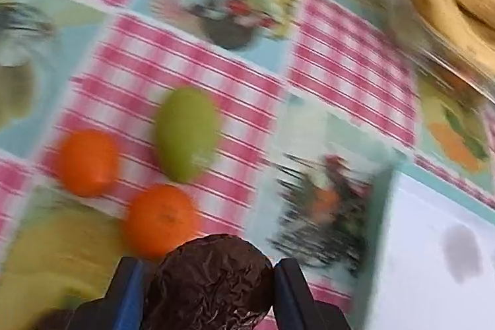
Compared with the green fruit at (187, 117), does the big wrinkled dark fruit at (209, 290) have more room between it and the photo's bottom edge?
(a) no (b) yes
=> a
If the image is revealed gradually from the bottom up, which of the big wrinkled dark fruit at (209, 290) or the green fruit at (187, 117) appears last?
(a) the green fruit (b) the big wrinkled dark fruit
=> a
